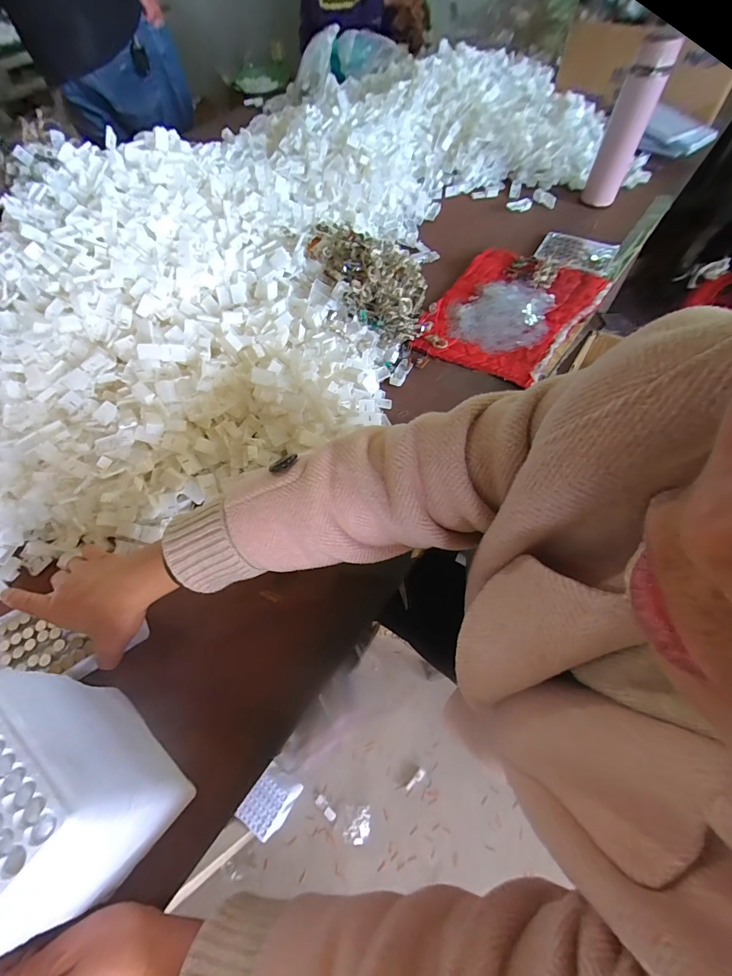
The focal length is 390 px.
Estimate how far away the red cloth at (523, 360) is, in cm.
64.3
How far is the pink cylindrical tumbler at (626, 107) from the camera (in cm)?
70.8
